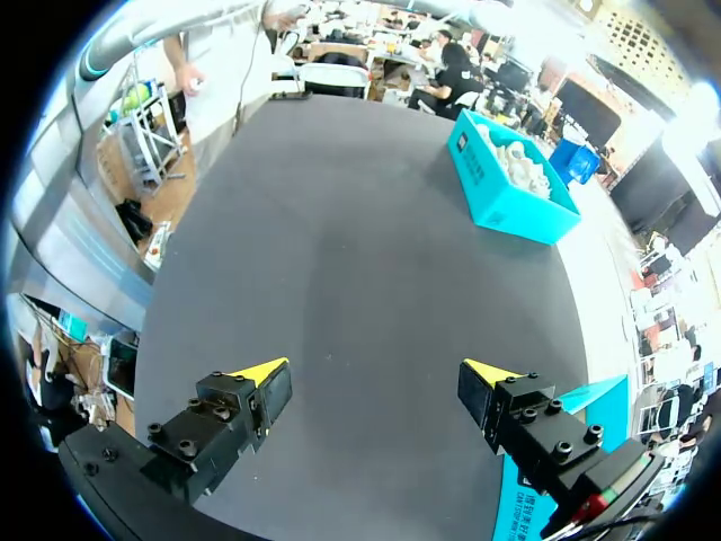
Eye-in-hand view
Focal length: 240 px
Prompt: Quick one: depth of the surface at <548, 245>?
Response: Approx. 55 centimeters

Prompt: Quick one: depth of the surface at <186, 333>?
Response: Approx. 28 centimeters

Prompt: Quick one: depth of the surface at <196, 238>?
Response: Approx. 35 centimeters

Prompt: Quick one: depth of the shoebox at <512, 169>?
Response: Approx. 57 centimeters

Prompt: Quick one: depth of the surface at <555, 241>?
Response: Approx. 54 centimeters

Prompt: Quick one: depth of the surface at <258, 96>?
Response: Approx. 70 centimeters

